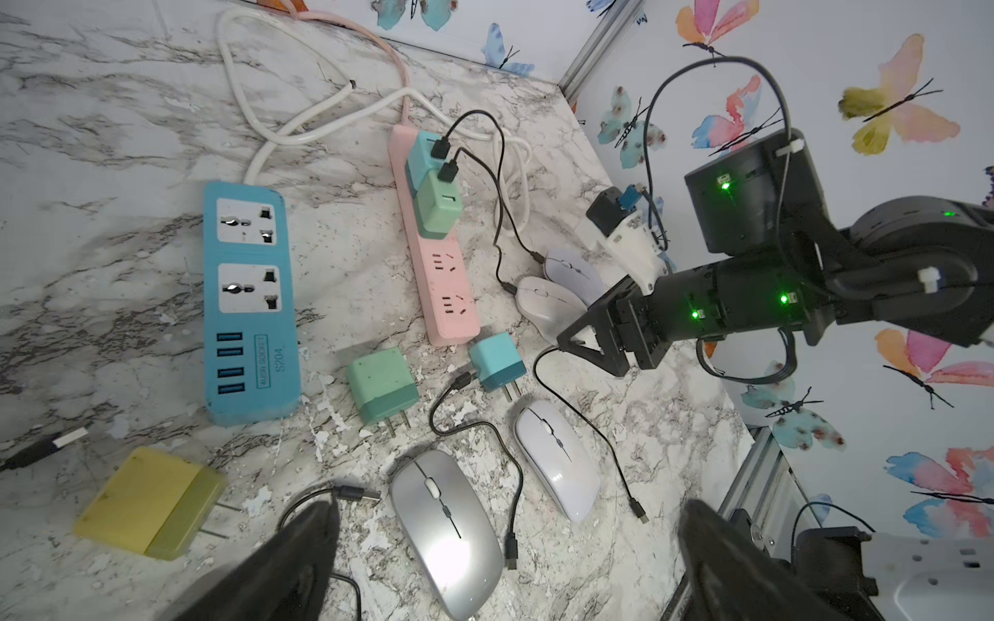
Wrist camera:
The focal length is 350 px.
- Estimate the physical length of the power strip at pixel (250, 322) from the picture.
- 16.0 centimetres.
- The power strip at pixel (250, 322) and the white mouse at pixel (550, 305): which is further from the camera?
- The white mouse.
